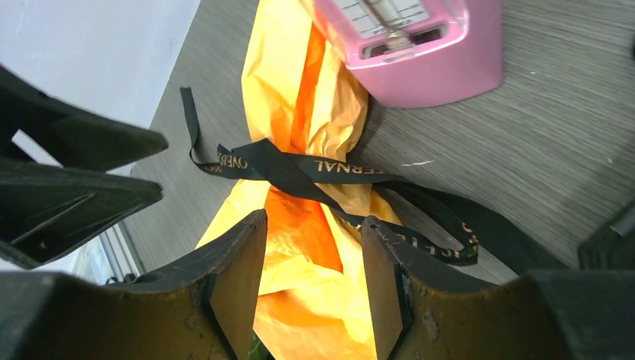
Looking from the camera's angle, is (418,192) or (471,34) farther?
(418,192)

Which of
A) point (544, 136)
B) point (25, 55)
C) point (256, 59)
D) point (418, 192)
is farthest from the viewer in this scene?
point (25, 55)

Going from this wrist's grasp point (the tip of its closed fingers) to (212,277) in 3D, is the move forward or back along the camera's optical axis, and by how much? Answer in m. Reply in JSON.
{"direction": "back", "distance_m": 0.075}

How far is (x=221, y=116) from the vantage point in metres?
0.42

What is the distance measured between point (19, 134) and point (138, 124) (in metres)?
0.42

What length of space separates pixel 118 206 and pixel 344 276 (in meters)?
0.15

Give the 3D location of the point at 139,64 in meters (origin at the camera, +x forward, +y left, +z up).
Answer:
(0.558, 0.312, 0.202)

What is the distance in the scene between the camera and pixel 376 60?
207 millimetres

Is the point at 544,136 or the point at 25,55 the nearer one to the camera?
the point at 544,136

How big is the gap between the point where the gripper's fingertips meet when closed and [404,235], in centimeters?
7.5

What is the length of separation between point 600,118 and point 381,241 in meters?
0.17

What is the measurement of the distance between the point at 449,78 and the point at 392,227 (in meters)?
0.10

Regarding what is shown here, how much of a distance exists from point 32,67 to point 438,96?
57.2cm

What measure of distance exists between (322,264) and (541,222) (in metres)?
0.14

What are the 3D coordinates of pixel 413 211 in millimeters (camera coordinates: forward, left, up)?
(250, -73, -23)

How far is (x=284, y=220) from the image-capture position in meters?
0.24

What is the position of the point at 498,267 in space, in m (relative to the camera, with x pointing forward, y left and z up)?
(0.211, -0.118, -0.057)

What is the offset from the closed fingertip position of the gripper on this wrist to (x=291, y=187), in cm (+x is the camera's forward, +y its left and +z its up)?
(8.4, 1.7, 1.2)

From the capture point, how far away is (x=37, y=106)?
0.681ft

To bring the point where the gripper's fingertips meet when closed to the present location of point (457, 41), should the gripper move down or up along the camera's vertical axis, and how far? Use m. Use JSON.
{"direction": "up", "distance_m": 0.093}

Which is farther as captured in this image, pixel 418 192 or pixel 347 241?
pixel 418 192

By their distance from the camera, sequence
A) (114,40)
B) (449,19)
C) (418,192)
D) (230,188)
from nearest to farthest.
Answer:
(449,19), (418,192), (230,188), (114,40)

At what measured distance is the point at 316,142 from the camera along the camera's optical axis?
0.25 meters

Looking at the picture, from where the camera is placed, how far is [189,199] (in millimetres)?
448

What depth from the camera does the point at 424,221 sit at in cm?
24.5

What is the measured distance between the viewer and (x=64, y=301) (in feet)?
0.12

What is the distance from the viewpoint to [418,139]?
0.25m
